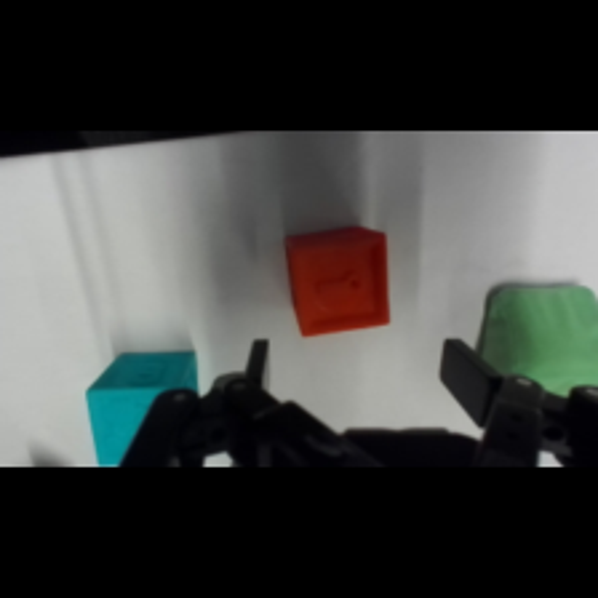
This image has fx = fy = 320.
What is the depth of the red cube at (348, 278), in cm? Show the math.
True size ≈ 5.5 cm
Endpoints: (293, 286), (385, 273)
Apparent size = √((385 − 293)² + (286 − 273)²) = 93 px
Depth = focal length × true size ÷ apparent size = 320 × 5.5 ÷ 93 = 18.9 cm
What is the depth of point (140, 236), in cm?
22.2
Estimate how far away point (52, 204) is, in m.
0.211
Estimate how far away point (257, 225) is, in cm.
22.6
